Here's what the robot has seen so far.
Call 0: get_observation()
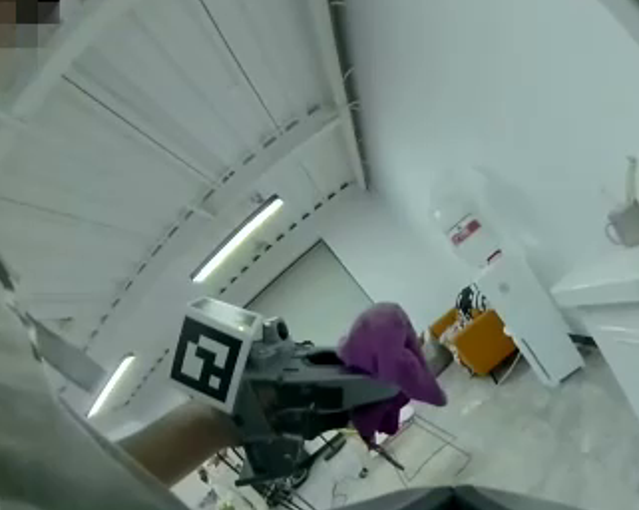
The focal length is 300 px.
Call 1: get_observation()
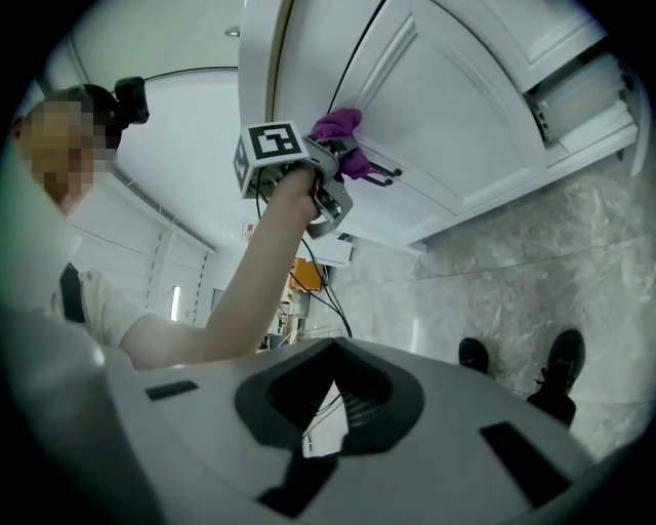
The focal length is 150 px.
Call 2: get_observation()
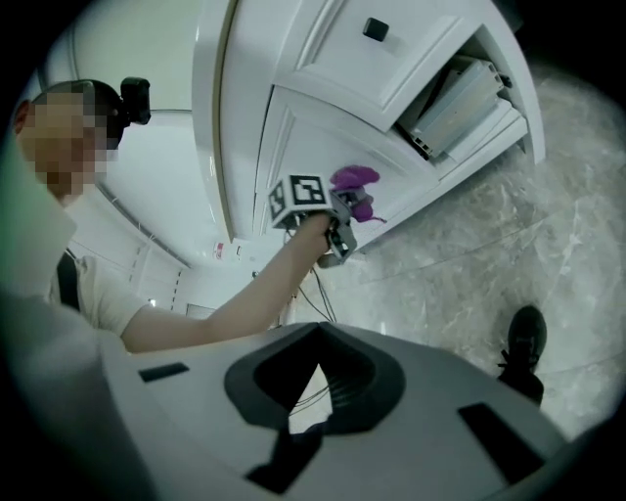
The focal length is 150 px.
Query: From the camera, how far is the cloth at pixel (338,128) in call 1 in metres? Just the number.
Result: 0.20
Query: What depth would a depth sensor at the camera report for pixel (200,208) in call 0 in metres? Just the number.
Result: 3.18
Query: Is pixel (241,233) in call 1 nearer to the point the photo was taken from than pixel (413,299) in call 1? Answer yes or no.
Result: No
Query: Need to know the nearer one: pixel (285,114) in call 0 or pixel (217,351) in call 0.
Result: pixel (217,351) in call 0
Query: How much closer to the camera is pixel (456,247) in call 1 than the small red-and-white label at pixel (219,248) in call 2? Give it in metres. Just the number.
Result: 0.93
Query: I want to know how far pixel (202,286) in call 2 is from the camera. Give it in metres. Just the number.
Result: 3.48
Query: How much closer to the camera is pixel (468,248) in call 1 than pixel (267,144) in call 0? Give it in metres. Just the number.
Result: 2.68
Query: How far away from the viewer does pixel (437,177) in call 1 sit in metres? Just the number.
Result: 0.28
